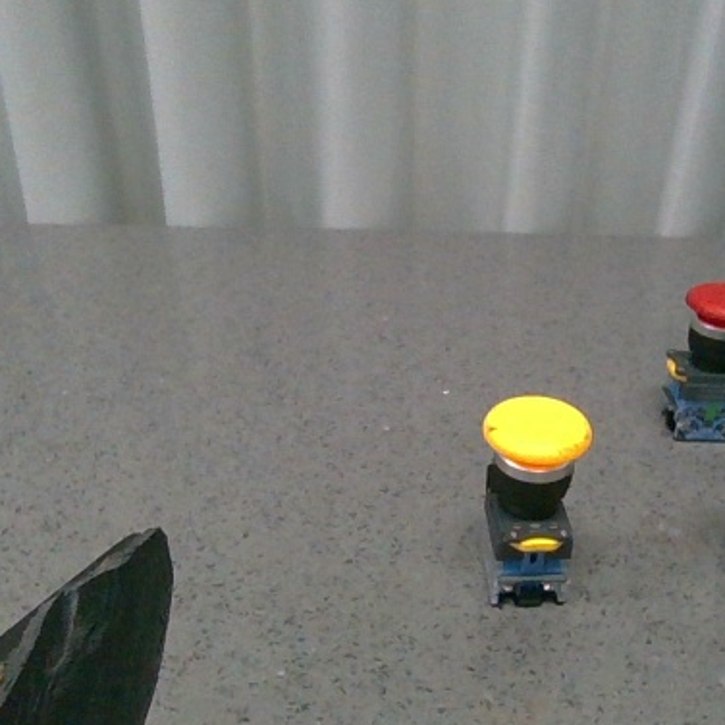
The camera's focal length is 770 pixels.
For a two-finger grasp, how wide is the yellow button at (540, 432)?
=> 3.8 cm
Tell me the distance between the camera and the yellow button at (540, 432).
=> 27.0 cm
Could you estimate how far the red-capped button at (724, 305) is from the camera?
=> 36.3 cm
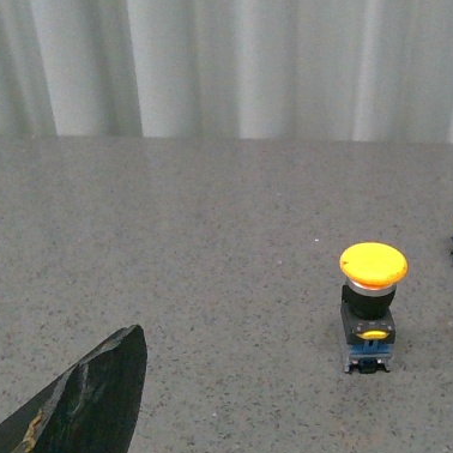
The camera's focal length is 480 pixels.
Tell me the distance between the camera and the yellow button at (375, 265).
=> 27.0 cm
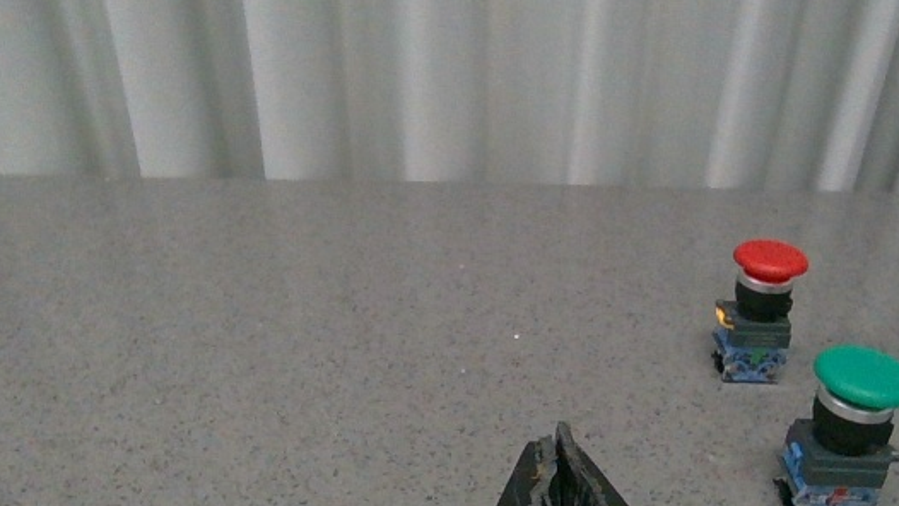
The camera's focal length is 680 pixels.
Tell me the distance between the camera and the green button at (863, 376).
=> 27.3 cm
